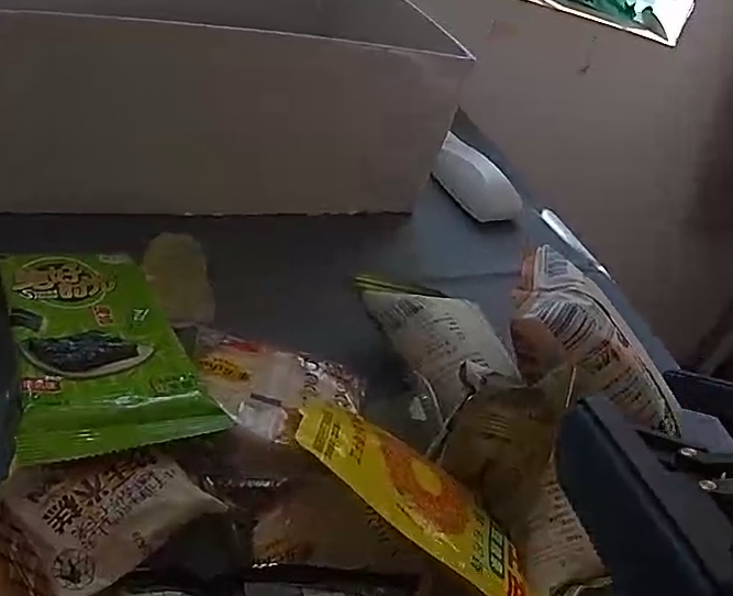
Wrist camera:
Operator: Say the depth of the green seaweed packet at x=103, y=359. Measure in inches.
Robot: About 9.8in
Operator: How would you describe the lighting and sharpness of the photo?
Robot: Dim and slightly blurry
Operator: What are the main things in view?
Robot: Several snack packets, an open box and a white computer mouse-like object on a dark surface, with dark gripper parts at the edges.
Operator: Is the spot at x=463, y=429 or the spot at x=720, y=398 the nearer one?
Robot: The spot at x=463, y=429
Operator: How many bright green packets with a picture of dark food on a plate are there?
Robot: There is one such packet.
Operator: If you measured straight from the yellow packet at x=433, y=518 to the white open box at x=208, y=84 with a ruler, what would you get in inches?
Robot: About 9.4in
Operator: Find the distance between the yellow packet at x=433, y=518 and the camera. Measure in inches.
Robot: About 8.7in
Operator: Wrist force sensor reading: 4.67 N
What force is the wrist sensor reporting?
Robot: 4.67 N
